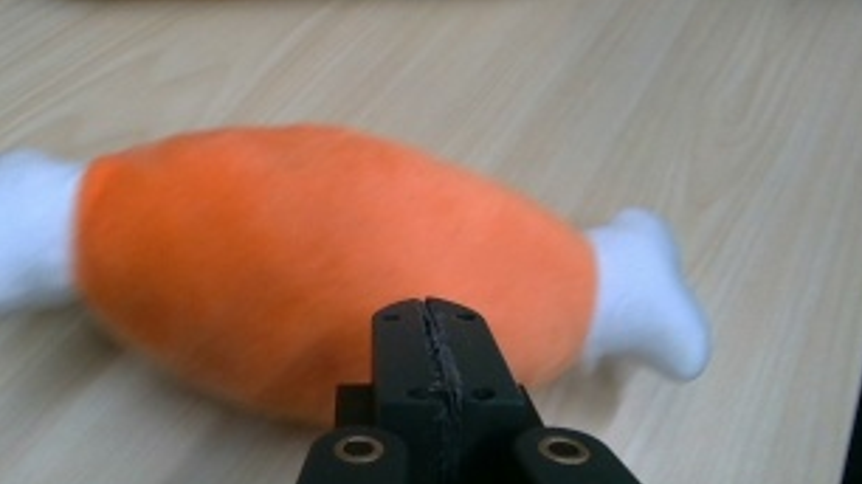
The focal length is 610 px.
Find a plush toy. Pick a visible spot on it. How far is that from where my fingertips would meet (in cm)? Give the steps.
Where the fingertips would meet: pixel (421, 353), depth: about 11.4 cm
Plush toy: pixel (336, 263), depth: about 13.0 cm
Ahead = object depth - fingertip depth = 13.0 - 11.4 = 1.6 cm
Right of the fingertips: about -1.7 cm
Down from the fingertips: about -1.8 cm
Straight-line distance = sqrt(ahead^2 + right^2 + down^2) = sqrt(1.6^2 + (-1.7)^2 + (-1.8)^2) = 2.9 cm
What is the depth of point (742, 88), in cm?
25.3
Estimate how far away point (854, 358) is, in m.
0.20
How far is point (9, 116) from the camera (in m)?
0.19
